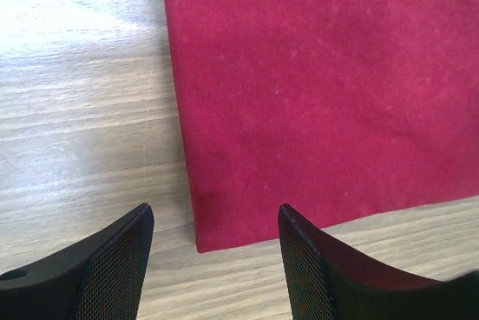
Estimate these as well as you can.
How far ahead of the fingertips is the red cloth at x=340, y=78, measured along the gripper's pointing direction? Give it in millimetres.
The red cloth at x=340, y=78: 70 mm.
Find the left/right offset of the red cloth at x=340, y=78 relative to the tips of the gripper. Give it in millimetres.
Should be 66 mm right.
